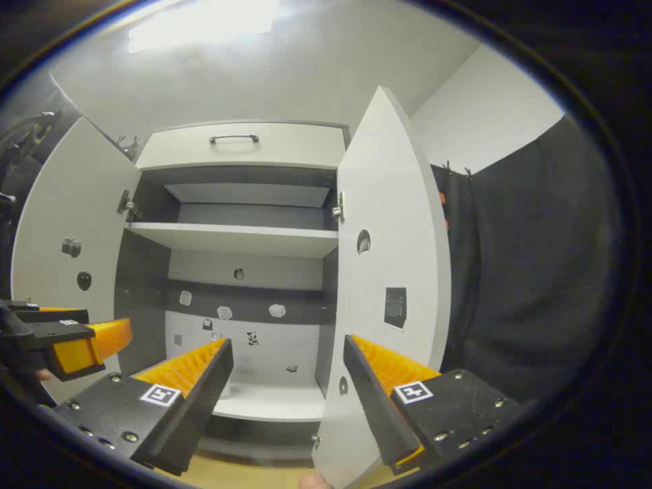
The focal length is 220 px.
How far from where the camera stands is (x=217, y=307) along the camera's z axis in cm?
59.8

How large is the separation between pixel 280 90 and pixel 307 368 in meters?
2.075

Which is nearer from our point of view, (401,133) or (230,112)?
(401,133)

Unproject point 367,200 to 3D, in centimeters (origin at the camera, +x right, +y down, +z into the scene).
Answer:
(6.1, -7.1, 30.4)

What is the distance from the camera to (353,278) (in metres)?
0.346

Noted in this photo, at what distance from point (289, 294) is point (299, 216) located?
0.290 meters

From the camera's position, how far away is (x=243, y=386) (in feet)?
1.591

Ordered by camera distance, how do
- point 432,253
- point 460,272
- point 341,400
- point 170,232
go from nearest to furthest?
1. point 432,253
2. point 341,400
3. point 170,232
4. point 460,272

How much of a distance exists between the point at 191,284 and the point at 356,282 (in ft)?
1.795

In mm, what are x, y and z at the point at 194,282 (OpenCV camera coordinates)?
(-415, 138, 596)

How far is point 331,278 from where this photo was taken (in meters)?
0.541

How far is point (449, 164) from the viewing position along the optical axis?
3.380 feet

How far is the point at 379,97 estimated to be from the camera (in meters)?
0.233

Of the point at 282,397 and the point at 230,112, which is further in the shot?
the point at 230,112

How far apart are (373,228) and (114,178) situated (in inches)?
20.85

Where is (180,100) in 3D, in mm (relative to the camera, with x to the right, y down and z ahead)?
(-1145, -1434, 1159)

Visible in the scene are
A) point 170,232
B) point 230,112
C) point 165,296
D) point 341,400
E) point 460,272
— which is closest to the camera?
point 341,400

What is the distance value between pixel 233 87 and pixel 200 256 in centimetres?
165.3

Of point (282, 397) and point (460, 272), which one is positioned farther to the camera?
point (460, 272)

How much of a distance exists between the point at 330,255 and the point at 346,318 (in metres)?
0.253

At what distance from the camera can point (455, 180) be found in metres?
0.941

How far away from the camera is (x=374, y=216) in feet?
0.922

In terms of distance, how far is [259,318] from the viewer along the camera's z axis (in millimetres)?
622
